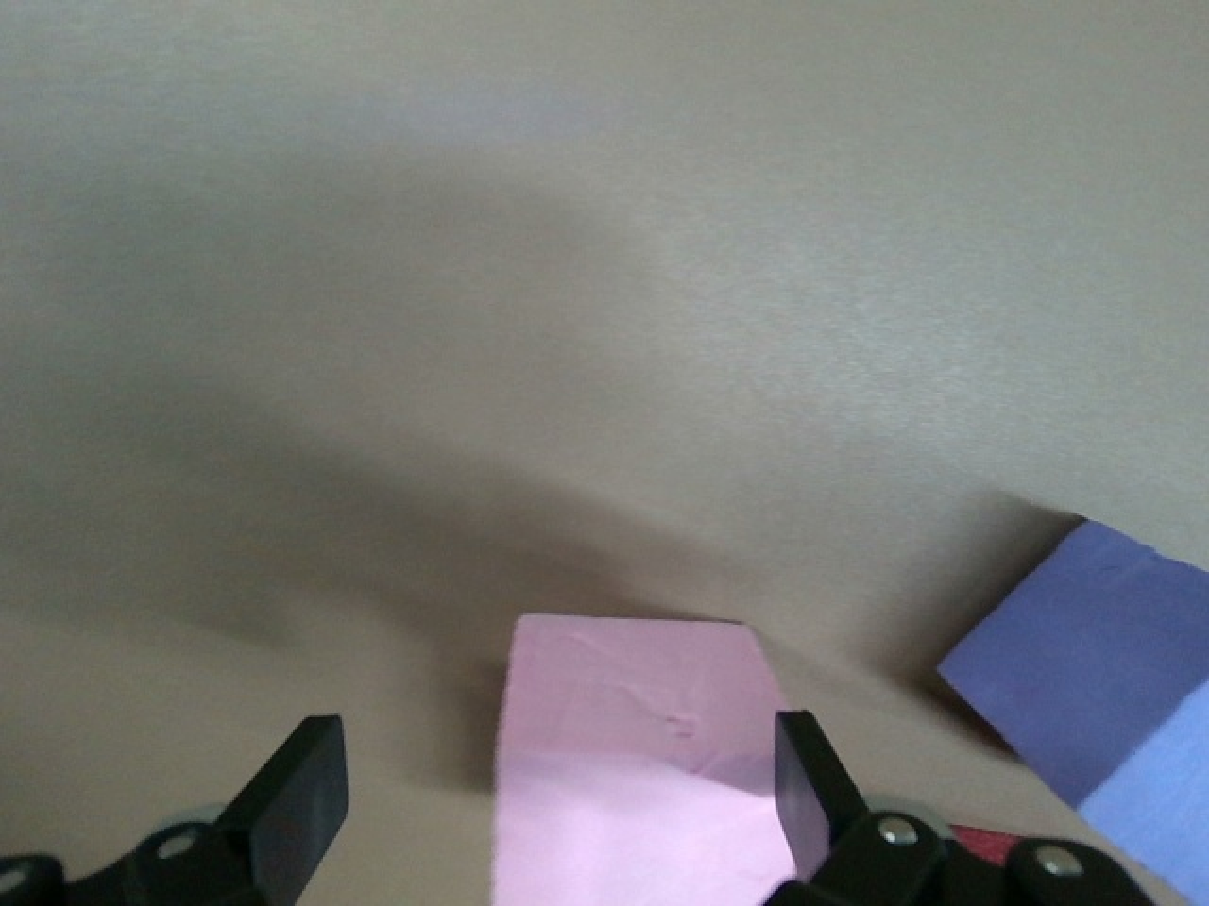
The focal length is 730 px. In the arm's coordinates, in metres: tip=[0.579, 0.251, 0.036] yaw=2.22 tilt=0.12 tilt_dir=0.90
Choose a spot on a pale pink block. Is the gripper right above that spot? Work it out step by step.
Pale pink block: at (635, 731)
Going straight down, the gripper lands at: (560, 721)
Gap right in the picture ≈ 0.016 m
Gap up in the picture ≈ 0.004 m
Picture right, in the arm's axes = (cos(yaw), sin(yaw)) = (cos(2.22), sin(2.22)) = (-0.605, 0.797)
Picture up, in the arm's axes = (-sin(yaw), cos(yaw)) = (-0.797, -0.605)
Move = gap right × picture right + gap up × picture up = 0.016 × (-0.605, 0.797) + 0.004 × (-0.797, -0.605) = (-0.013, 0.010) m
New position = tip + move = (0.579, 0.251) + (-0.013, 0.010) = (0.566, 0.261) m
Distance to move = √((-0.013)² + 0.010²) = 0.016 m
Lined up (within 0.02 m)? 0.016 < 0.02, so yes
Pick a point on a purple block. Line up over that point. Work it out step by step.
Purple block: at (1085, 669)
Going straight down, the gripper lands at: (560, 721)
Gap right in the picture ≈ 0.123 m
Gap up in the picture ≈ 0.005 m
Picture right, in the arm's axes = (cos(yaw), sin(yaw)) = (cos(2.22), sin(2.22)) = (-0.605, 0.797)
Picture up, in the arm's axes = (-sin(yaw), cos(yaw)) = (-0.797, -0.605)
Move = gap right × picture right + gap up × picture up = 0.123 × (-0.605, 0.797) + 0.005 × (-0.797, -0.605) = (-0.078, 0.095) m
New position = tip + move = (0.579, 0.251) + (-0.078, 0.095) = (0.501, 0.346) m
Distance to move = √((-0.078)² + 0.095²) = 0.123 m
Already lined up (within 0.02 m)? 0.123 ≥ 0.02, so no
